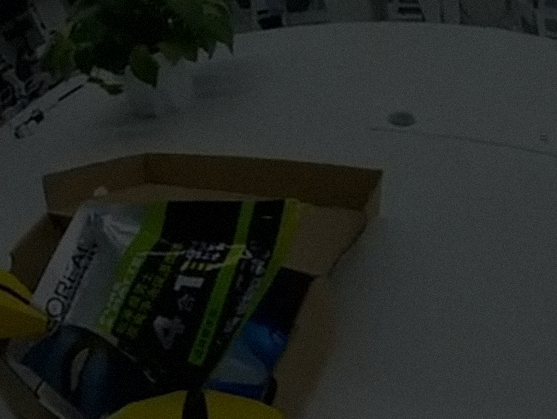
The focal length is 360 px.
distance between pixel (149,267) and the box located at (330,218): 0.176m
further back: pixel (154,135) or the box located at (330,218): Pixel (154,135)
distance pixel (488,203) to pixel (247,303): 0.302m
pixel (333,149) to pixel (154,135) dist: 0.335m
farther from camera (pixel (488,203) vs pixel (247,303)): Pixel (488,203)
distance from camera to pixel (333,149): 0.442m
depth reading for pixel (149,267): 0.159m
